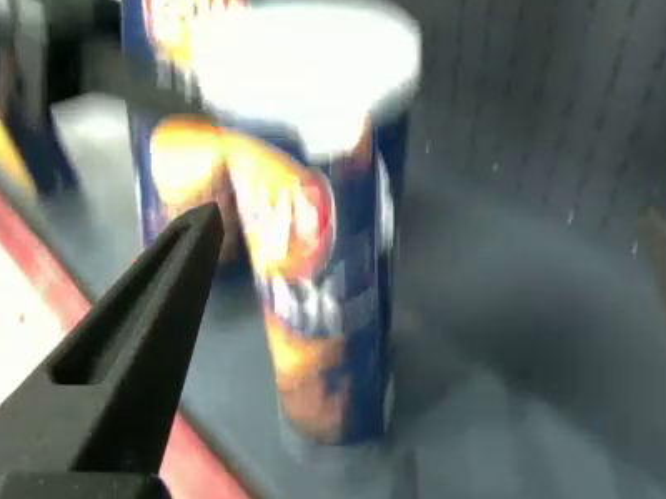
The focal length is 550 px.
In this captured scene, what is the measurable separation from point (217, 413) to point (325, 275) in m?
0.135

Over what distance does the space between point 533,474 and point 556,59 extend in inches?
10.47

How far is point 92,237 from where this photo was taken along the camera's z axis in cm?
40.7

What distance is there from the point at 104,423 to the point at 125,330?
0.020 meters

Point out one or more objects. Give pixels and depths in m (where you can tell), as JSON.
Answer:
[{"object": "held can", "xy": [183, 9]}, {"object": "red strip", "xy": [32, 273], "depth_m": 0.380}]

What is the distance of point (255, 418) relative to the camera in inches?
11.06

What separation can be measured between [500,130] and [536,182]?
5.1 centimetres

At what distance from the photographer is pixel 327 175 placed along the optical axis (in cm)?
16.4

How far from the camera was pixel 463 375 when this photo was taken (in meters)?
0.289

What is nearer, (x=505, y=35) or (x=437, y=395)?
(x=437, y=395)

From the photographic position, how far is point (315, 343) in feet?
0.702

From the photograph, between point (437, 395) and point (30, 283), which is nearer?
point (437, 395)

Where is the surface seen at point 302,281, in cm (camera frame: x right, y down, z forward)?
(-1.0, 1.1, 19.1)

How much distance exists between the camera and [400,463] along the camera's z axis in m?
0.255

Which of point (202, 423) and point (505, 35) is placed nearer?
point (202, 423)

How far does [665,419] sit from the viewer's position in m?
0.257

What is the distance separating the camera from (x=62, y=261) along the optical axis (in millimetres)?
388

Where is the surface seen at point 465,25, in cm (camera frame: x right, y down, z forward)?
(10.1, -17.2, 40.4)
